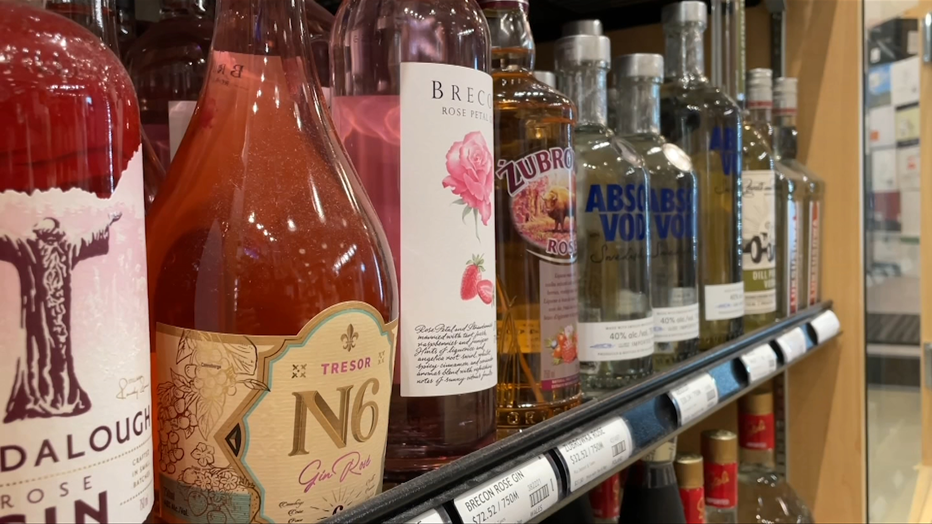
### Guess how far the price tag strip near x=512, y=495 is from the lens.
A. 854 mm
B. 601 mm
B.

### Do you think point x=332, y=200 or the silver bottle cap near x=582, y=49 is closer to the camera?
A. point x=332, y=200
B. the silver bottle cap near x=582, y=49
A.

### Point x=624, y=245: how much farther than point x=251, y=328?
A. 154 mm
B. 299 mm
B.

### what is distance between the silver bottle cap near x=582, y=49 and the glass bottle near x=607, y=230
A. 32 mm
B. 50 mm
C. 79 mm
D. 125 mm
D.

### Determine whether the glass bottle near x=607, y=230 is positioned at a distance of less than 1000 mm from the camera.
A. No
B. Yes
B.

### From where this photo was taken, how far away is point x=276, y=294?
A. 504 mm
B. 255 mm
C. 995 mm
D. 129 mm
A.

